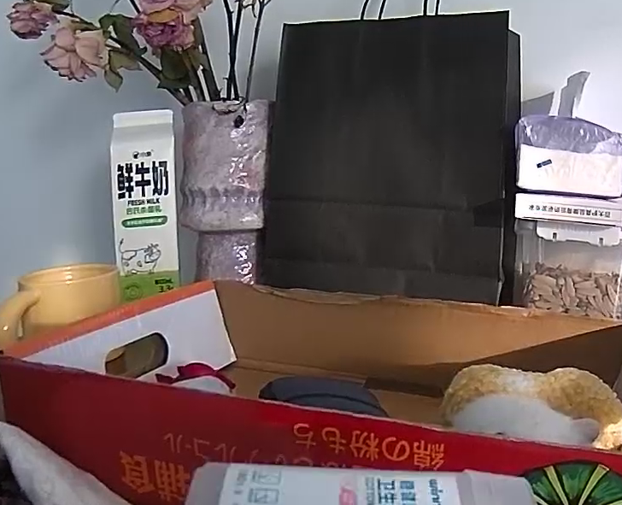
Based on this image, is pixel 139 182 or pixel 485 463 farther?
pixel 139 182

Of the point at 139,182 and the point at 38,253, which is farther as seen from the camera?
the point at 38,253

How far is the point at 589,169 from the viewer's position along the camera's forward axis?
528 mm

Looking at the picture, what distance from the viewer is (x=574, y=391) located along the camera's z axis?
0.300m

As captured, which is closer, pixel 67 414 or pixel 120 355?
pixel 67 414

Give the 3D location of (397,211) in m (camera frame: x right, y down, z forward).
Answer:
(0.086, -0.042, 0.634)

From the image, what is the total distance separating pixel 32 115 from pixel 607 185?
0.889m

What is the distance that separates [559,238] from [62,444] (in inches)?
17.41

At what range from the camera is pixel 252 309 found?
500 millimetres

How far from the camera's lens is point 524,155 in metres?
0.547

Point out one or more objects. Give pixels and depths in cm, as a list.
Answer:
- yellow plush toy (524, 403): 27.1 cm

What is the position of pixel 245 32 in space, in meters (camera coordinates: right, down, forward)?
(-0.085, -0.282, 0.773)

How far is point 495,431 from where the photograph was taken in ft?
0.835

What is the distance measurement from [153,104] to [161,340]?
53.8 cm

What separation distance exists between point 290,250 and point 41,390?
41.8 centimetres

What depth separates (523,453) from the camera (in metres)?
0.202

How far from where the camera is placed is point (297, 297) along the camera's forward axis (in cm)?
48.3

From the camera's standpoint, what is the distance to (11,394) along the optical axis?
30.6 centimetres
